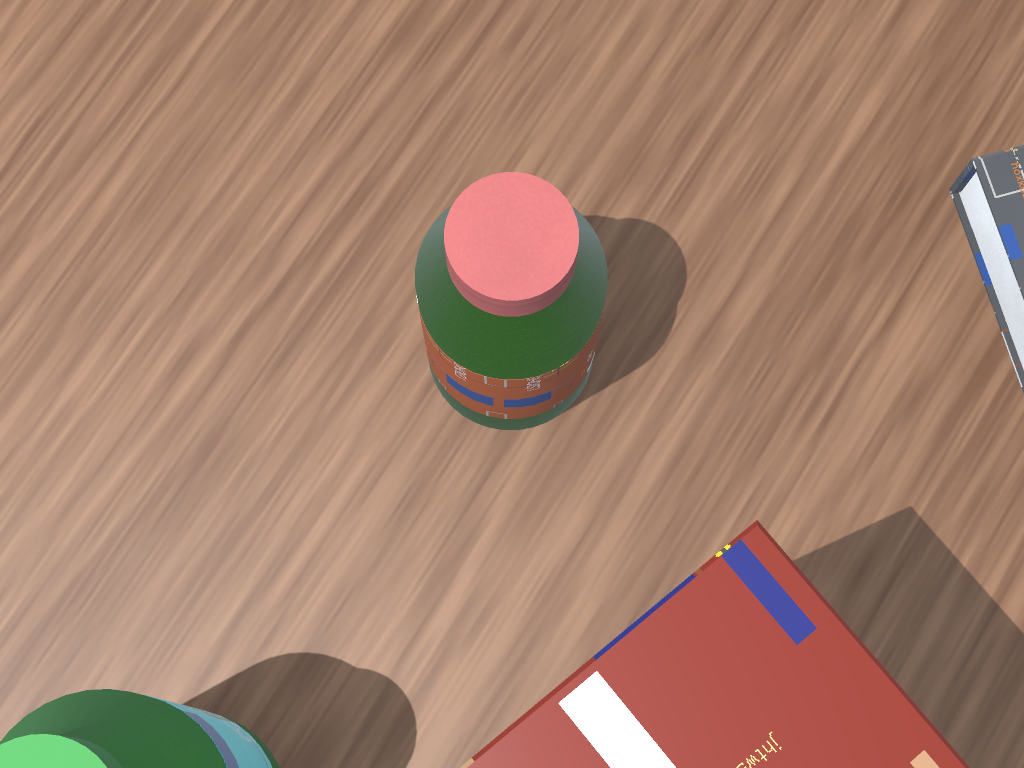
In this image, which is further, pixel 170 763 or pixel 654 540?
pixel 654 540

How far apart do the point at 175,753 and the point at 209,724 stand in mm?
41

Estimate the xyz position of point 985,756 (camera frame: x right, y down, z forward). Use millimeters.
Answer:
(125, 98, 441)

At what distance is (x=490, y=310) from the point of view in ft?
1.24

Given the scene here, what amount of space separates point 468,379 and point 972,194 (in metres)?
0.16

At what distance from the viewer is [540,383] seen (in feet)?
1.35

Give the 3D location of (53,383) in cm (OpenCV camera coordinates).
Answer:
(-12.7, 0.0, 46.4)

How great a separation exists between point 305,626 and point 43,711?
0.12 meters

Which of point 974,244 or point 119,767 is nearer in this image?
point 119,767

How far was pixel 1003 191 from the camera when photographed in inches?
17.79

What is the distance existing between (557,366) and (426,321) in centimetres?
3.4

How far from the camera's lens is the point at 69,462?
459 mm

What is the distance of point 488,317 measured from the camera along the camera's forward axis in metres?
0.38

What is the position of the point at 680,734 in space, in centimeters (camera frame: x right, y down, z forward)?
(2.7, 5.7, 27.2)

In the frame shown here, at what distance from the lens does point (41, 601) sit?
1.476 feet

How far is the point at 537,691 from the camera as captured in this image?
0.45 metres

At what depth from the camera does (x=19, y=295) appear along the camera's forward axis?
470mm

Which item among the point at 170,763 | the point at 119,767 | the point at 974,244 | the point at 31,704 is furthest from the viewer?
the point at 974,244

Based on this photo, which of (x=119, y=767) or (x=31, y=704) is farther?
(x=31, y=704)

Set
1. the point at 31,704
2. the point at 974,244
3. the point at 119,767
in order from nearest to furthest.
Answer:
the point at 119,767 < the point at 31,704 < the point at 974,244

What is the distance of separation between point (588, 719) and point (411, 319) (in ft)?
0.70

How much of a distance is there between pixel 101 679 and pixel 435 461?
106 millimetres

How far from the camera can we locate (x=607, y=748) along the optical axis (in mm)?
272
